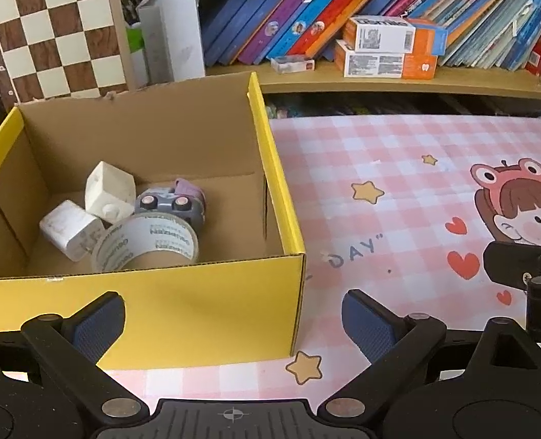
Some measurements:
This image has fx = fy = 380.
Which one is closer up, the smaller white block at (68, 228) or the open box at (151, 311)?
The open box
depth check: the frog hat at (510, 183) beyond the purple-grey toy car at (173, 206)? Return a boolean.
True
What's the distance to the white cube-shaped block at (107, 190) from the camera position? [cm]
32.0 cm
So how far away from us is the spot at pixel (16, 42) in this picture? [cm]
28.0 cm
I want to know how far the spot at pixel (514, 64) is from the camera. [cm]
55.7 cm
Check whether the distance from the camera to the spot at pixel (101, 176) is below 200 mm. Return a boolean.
False
